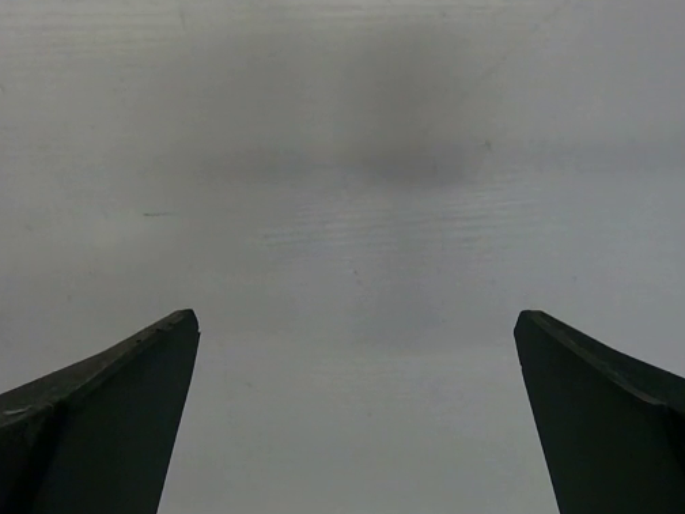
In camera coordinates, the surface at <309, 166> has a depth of 0.231 metres.
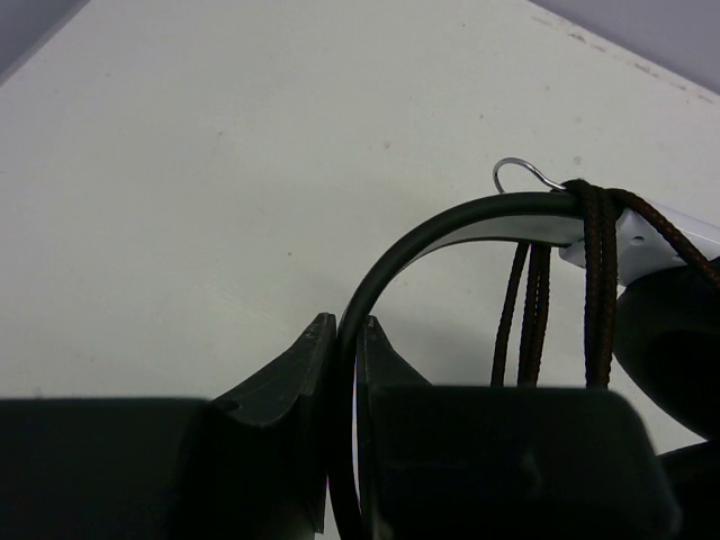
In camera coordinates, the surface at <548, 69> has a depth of 0.436 metres.
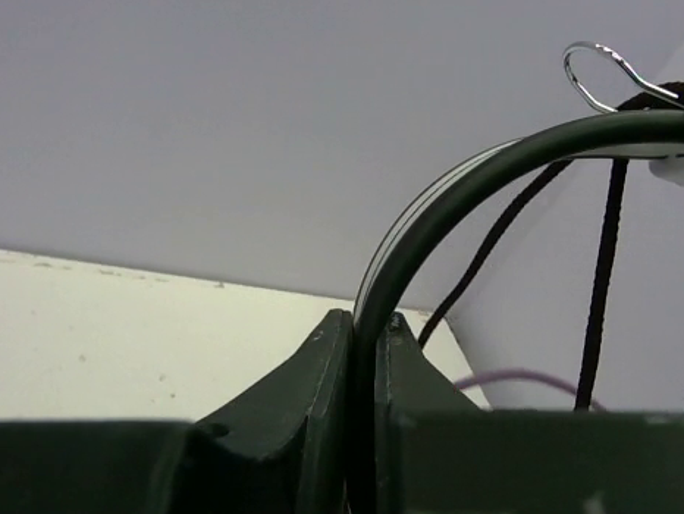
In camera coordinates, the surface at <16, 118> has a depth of 0.636 metres.
